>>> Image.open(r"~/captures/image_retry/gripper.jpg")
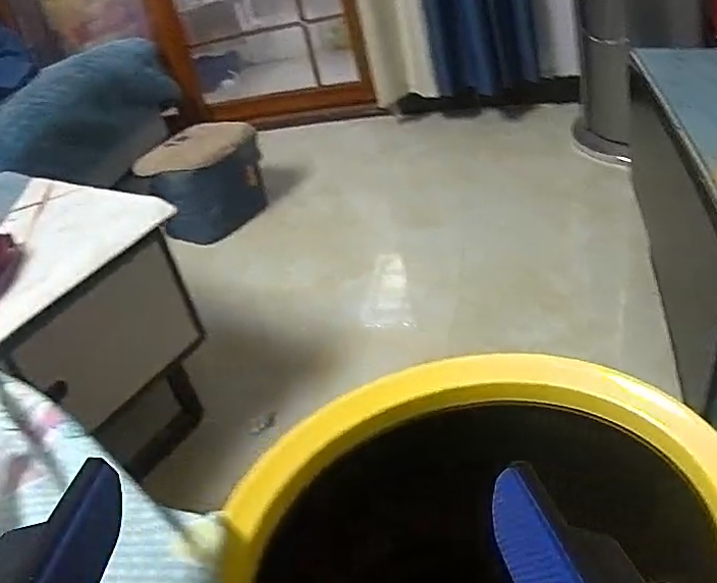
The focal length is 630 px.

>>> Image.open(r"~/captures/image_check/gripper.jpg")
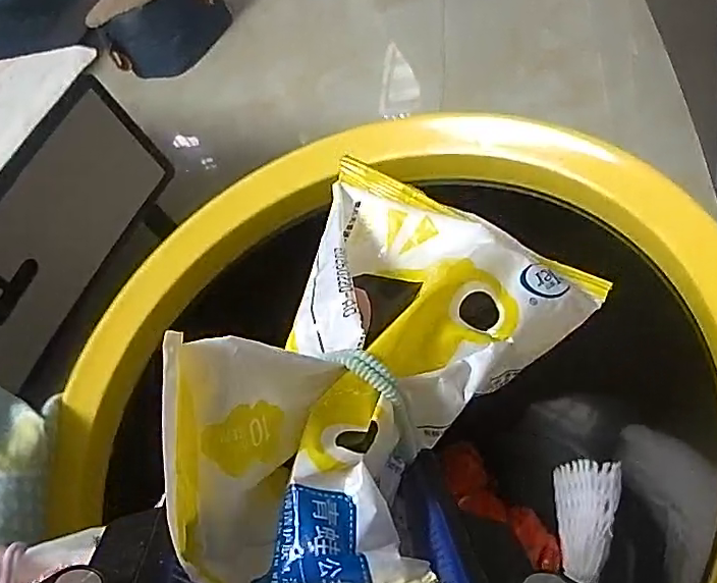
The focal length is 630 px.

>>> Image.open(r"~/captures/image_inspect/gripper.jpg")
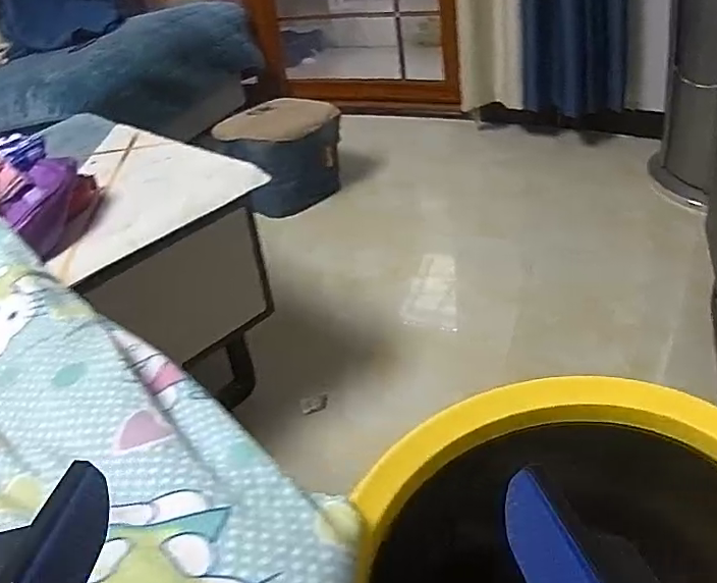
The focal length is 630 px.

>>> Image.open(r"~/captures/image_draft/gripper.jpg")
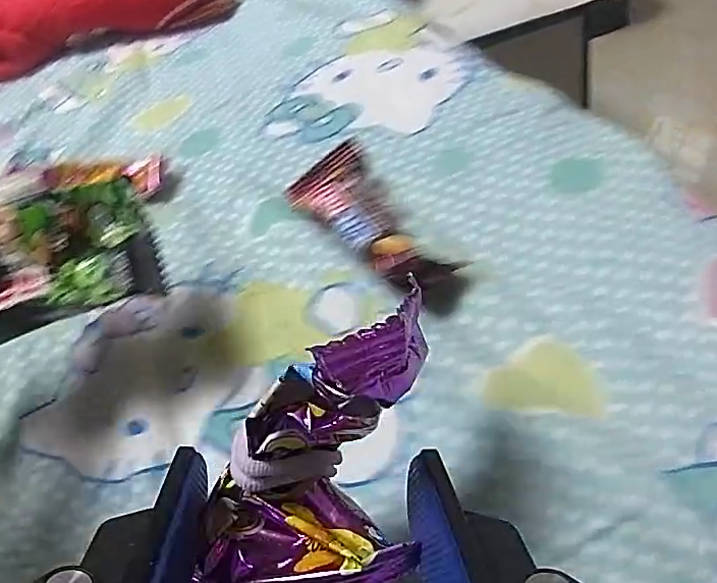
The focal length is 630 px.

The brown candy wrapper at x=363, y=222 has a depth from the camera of 0.20 m.
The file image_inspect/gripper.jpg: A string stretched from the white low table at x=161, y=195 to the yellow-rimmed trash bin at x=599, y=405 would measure 0.69 m.
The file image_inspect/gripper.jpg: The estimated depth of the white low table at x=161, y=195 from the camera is 0.85 m.
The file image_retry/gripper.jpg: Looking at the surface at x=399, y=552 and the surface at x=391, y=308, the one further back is the surface at x=391, y=308.
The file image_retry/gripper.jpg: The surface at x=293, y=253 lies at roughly 1.51 m from the camera.
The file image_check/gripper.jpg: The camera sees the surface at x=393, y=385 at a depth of 0.10 m.
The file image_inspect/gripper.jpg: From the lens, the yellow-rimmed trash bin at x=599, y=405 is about 0.34 m away.
